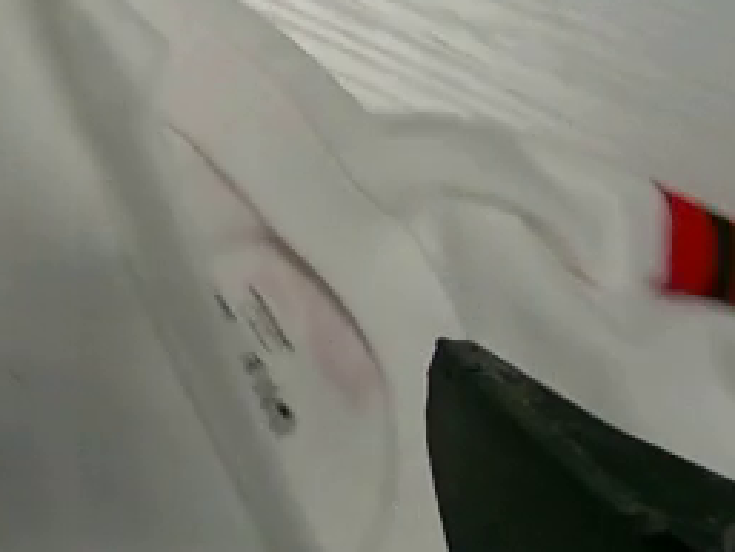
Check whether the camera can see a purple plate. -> no
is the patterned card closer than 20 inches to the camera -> not in the image
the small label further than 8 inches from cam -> yes
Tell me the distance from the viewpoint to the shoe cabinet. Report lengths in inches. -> not in frame
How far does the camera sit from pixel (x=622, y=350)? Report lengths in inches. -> 11.6
